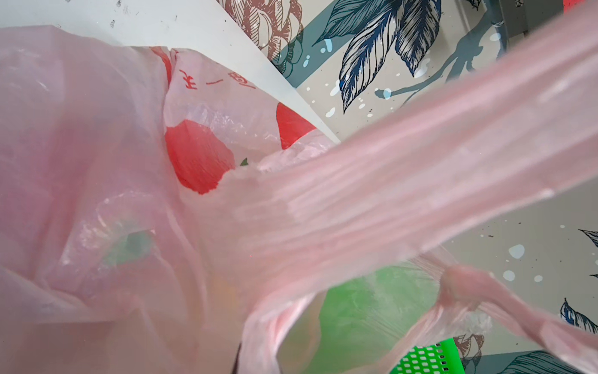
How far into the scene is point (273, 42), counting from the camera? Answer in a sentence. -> The camera sees point (273, 42) at a depth of 58.8 cm.
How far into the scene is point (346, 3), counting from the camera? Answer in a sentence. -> The camera sees point (346, 3) at a depth of 56.4 cm.
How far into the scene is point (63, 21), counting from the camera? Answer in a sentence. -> The camera sees point (63, 21) at a depth of 22.3 cm.
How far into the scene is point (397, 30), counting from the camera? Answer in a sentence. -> The camera sees point (397, 30) at a depth of 62.0 cm.
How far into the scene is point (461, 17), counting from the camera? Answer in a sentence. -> The camera sees point (461, 17) at a depth of 61.9 cm.
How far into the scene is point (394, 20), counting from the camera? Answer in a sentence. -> The camera sees point (394, 20) at a depth of 60.4 cm.
